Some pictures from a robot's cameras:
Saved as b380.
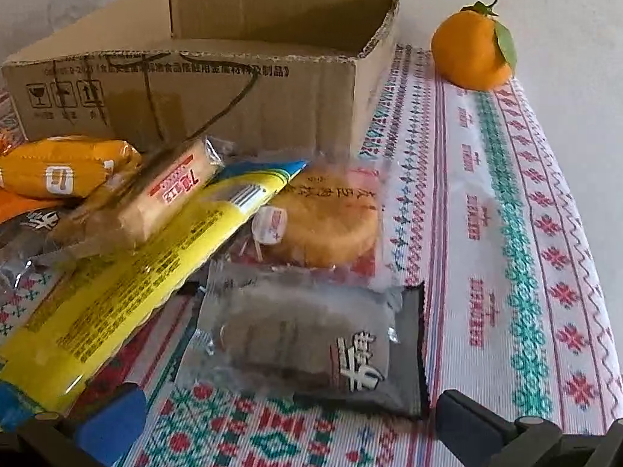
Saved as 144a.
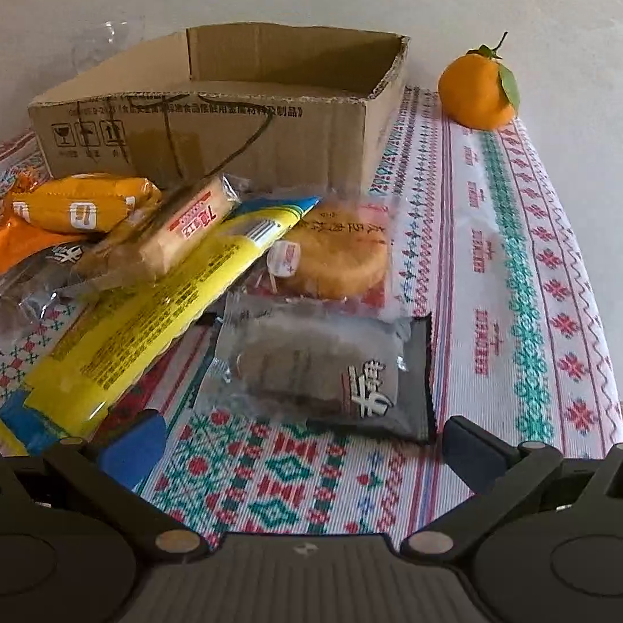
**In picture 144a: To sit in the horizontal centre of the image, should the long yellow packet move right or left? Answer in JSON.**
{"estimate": "right"}

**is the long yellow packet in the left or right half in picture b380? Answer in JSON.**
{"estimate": "left"}

